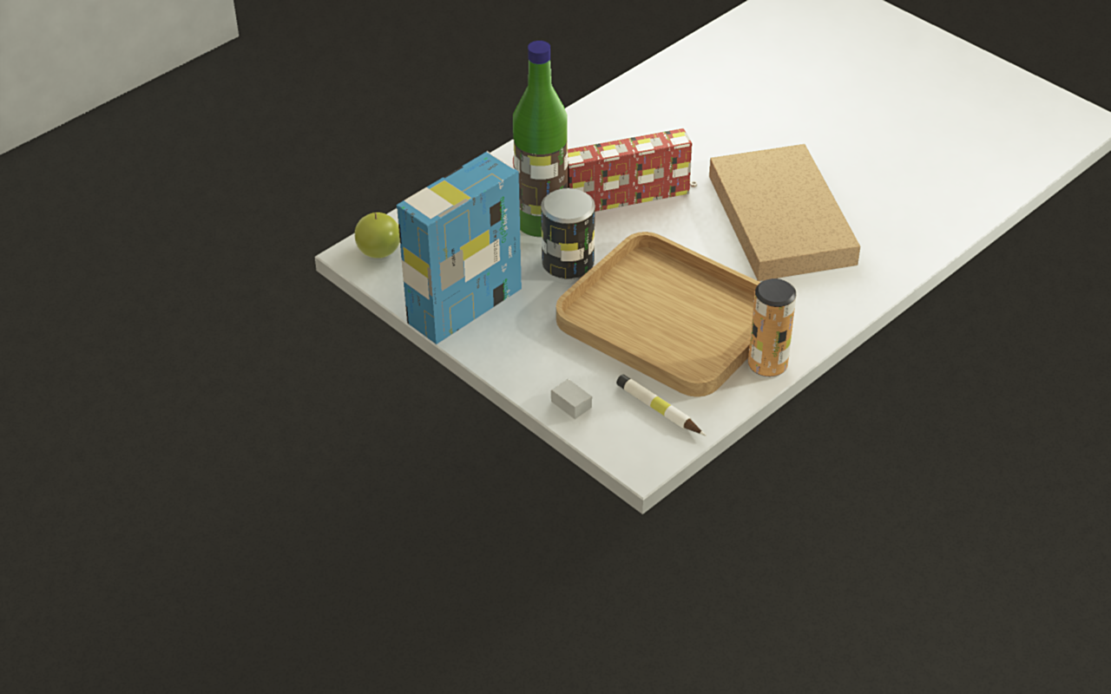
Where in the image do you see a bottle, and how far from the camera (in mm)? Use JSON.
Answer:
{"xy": [539, 140], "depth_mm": 2409}

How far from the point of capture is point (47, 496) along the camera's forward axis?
3.041 metres

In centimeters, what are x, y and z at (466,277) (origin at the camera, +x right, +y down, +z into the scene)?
(-11.8, -9.3, 234.1)

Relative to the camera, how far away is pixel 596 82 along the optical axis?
3909mm

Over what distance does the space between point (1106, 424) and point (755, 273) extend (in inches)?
39.90

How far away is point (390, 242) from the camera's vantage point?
8.088ft

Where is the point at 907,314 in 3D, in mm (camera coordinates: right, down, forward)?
(673, -62, 3359)

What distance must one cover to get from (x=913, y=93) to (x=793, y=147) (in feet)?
0.927

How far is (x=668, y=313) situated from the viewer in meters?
2.408

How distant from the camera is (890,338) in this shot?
3.312 meters

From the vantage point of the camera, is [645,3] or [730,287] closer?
[730,287]

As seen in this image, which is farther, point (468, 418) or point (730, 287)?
point (468, 418)

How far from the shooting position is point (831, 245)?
96.70 inches

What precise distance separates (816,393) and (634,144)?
2.808 feet

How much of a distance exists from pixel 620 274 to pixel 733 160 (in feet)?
0.913

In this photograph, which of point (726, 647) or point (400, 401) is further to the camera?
point (400, 401)

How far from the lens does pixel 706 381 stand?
2282 mm

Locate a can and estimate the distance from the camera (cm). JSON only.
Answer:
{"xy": [772, 327], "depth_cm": 225.6}

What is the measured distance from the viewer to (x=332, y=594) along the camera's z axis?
2.883 m
